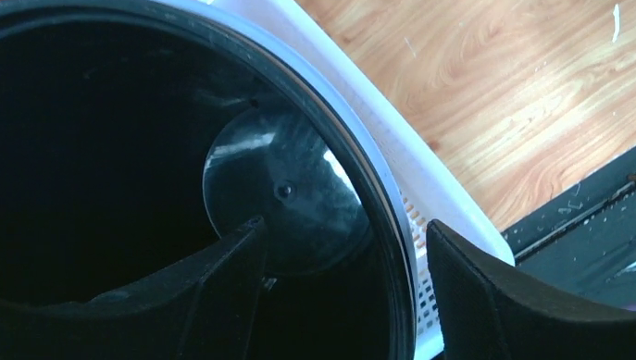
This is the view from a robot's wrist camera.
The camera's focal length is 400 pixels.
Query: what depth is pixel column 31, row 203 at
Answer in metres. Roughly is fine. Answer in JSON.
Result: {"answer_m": 0.22}
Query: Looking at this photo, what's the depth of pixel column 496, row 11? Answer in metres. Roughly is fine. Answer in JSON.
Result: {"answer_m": 0.38}
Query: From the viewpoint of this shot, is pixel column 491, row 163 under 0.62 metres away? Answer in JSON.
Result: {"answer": true}
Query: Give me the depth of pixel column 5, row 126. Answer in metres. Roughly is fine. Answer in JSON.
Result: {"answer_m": 0.19}
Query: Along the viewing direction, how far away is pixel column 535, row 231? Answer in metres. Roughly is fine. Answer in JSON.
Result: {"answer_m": 0.41}
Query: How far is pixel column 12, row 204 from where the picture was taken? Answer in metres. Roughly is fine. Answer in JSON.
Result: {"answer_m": 0.22}
